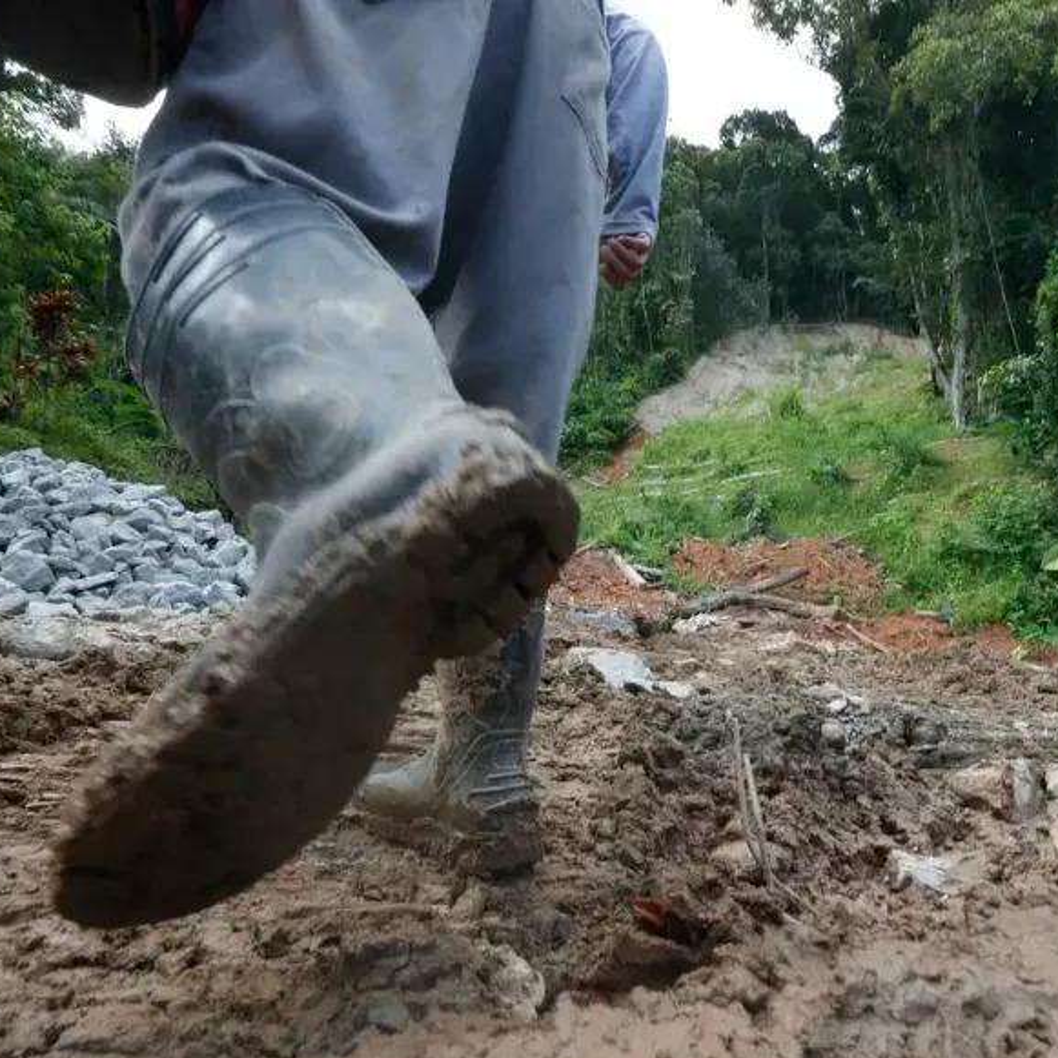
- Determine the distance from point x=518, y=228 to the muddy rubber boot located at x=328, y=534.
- Approximately 37.1cm.
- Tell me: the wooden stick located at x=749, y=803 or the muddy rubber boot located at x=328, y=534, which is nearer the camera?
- The muddy rubber boot.
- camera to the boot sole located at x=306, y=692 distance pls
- Approximately 72.7cm.
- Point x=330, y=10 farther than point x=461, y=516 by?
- Approximately 17.0cm.
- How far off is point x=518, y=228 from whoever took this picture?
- Approximately 103.4cm.
